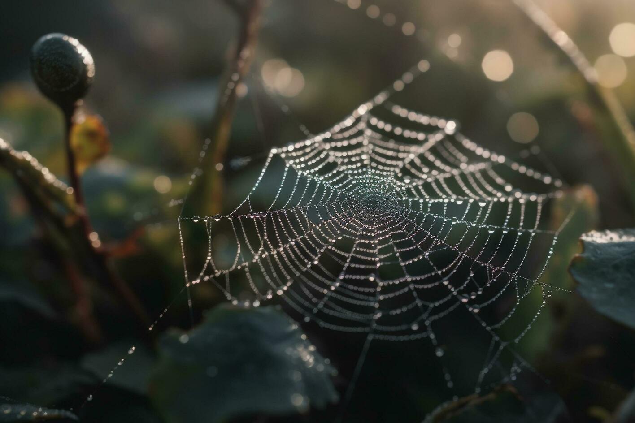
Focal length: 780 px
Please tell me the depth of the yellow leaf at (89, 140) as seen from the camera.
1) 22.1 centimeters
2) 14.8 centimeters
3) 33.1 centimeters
1) 22.1 centimeters
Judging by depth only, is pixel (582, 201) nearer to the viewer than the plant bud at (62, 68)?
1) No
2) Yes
1) No
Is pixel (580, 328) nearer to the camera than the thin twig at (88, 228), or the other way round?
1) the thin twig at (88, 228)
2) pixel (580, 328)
1) the thin twig at (88, 228)
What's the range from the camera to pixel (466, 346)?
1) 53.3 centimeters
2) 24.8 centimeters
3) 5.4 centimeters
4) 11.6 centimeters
2) 24.8 centimeters
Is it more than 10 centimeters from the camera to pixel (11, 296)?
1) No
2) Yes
2) Yes
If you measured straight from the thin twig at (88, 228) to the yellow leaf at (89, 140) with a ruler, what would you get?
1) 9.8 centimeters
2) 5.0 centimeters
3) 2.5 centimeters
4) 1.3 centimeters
3) 2.5 centimeters
